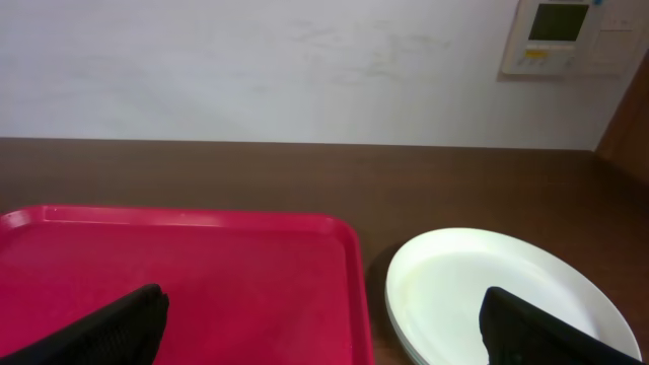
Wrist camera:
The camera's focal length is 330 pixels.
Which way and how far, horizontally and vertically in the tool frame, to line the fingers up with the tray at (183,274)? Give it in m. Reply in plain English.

The in-plane displacement from the gripper axis to the tray at (183,274) amounts to 0.136 m to the left and 0.144 m down.

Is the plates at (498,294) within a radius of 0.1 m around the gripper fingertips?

Yes.

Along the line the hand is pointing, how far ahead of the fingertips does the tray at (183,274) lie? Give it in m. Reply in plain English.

Along the gripper's pointing direction, the tray at (183,274) lies ahead of the fingertips by 0.181 m.

